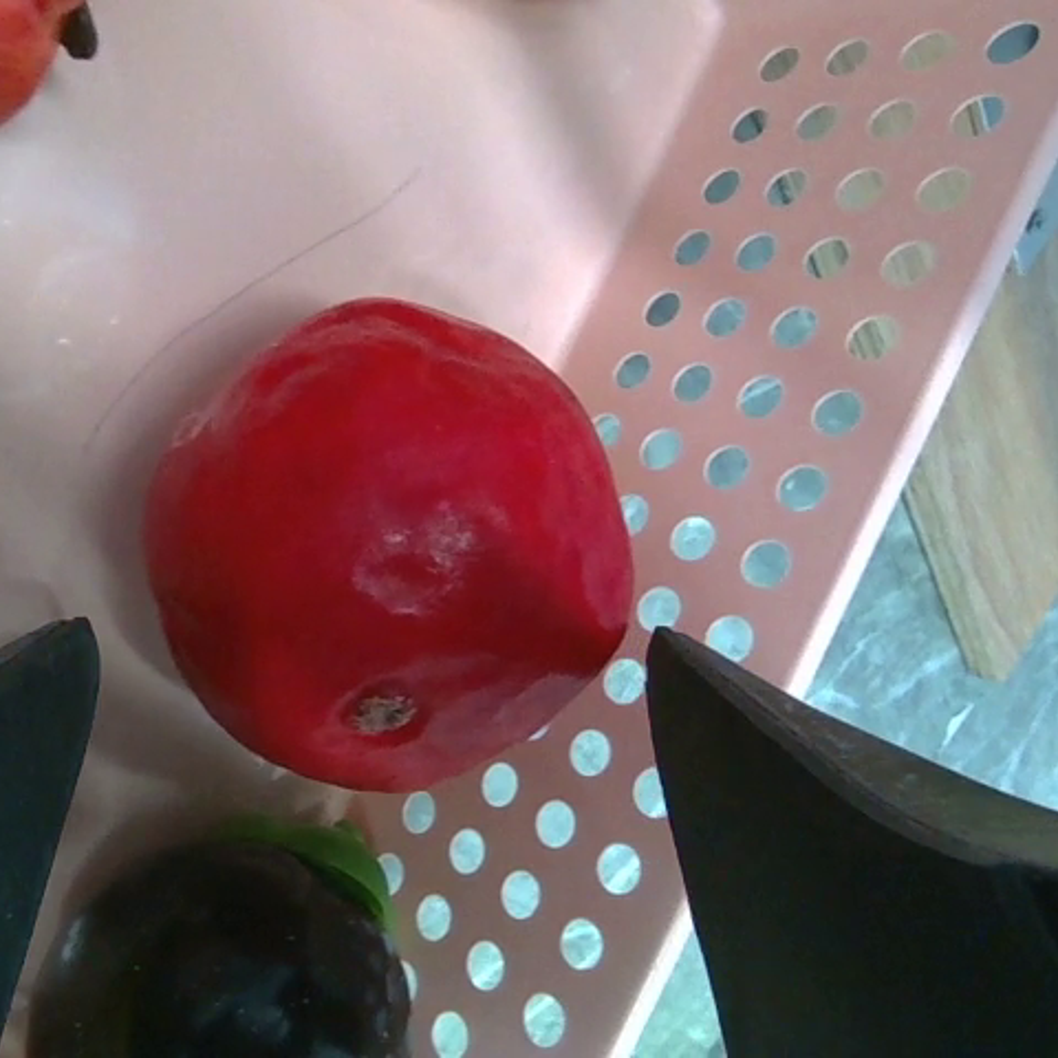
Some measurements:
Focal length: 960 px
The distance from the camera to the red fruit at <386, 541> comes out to 12 centimetres.
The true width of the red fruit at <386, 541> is 7 centimetres.
